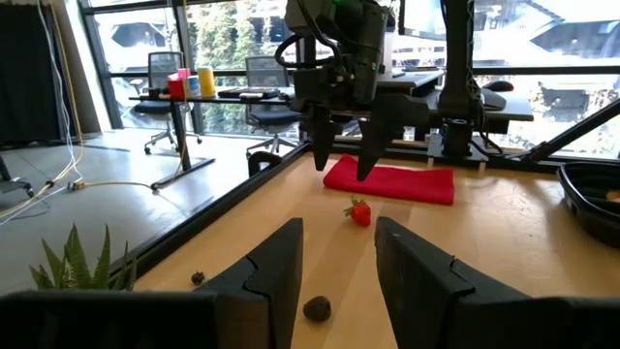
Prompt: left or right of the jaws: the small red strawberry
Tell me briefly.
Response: The lateral correction needed for the small red strawberry is to the right.

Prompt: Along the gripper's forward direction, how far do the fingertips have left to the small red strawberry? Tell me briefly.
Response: The approach depth from the fingertips to the small red strawberry is about 34.0 cm.

